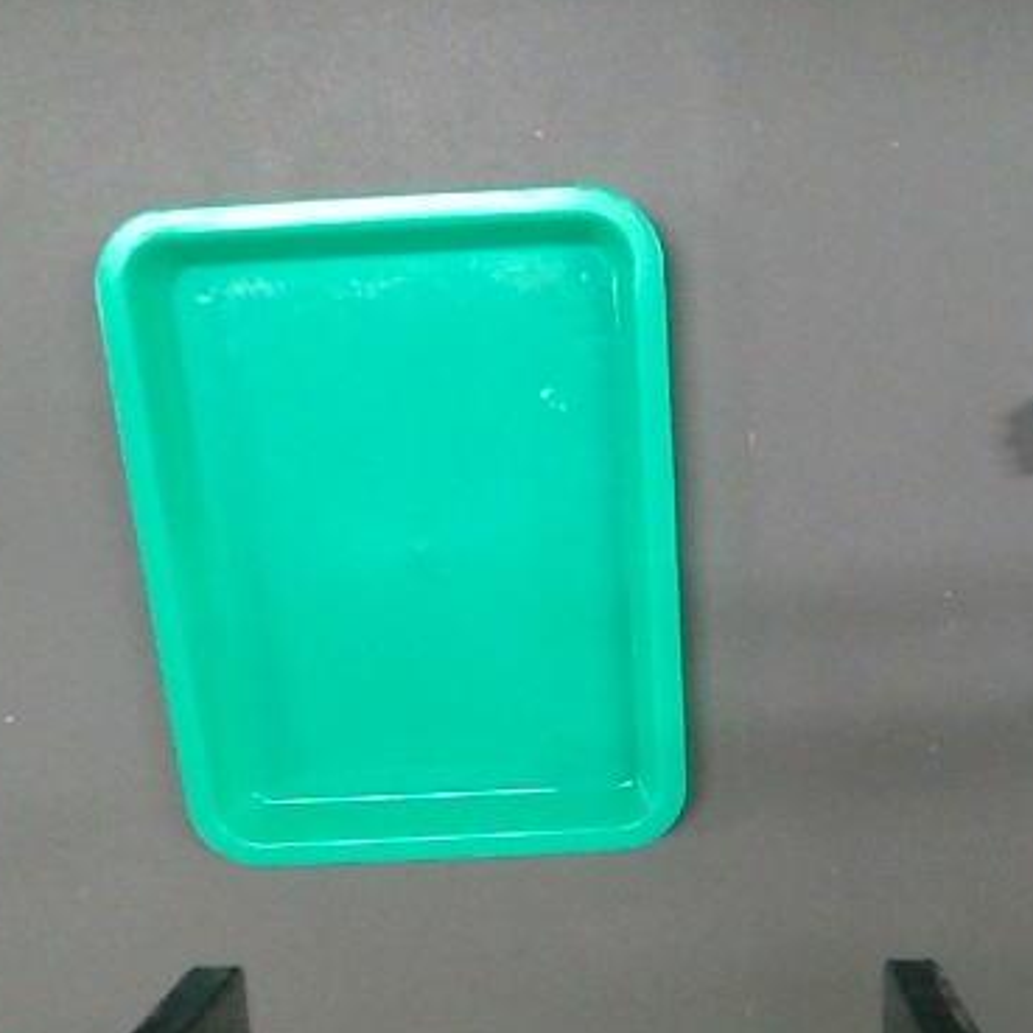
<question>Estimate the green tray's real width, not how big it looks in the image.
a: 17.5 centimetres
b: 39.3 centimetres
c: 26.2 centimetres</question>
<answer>c</answer>
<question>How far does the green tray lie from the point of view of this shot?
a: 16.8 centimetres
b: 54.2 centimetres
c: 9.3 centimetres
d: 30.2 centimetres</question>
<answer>b</answer>
